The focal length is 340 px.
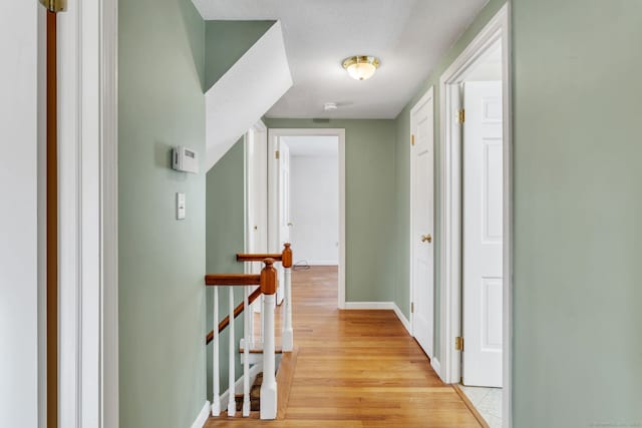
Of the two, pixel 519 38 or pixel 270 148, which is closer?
pixel 519 38

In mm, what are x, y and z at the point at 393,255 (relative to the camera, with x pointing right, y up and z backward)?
(835, -472, -3916)

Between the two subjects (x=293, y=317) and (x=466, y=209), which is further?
(x=293, y=317)

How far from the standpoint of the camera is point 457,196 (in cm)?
229

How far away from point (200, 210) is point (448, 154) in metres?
1.63

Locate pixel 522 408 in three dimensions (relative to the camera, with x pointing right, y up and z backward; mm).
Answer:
(849, -822, -1440)

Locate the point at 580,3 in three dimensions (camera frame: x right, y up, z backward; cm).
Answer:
(83, 68, -109)

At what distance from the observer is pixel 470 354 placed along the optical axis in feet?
7.45

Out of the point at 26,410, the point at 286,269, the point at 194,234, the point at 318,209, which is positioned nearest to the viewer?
the point at 26,410

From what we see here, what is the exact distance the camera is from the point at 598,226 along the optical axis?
1032 mm

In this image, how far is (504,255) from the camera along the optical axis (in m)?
1.57

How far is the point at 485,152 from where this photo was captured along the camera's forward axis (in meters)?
2.24

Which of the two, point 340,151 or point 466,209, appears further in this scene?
point 340,151

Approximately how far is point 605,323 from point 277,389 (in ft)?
5.77

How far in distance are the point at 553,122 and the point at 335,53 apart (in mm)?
1459

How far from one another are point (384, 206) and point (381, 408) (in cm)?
232

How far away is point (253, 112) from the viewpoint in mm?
2381

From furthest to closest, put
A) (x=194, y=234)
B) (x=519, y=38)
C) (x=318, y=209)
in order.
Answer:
1. (x=318, y=209)
2. (x=194, y=234)
3. (x=519, y=38)

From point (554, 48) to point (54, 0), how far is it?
1.61 m

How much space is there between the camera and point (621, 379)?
96 centimetres

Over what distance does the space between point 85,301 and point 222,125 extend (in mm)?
1417

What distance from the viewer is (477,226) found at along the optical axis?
2.26 m

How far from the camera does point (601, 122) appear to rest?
1.01 meters
